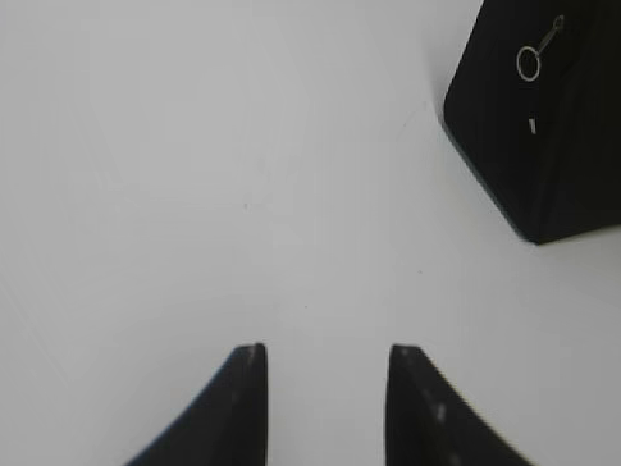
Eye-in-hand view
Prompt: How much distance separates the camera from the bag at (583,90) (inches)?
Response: 14.5 in.

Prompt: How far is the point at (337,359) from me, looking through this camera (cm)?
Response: 39.8 cm.

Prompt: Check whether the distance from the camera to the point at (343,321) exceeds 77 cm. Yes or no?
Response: No.

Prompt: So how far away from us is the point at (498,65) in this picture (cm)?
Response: 44.0 cm.

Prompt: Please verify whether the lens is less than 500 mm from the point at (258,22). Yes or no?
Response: No.

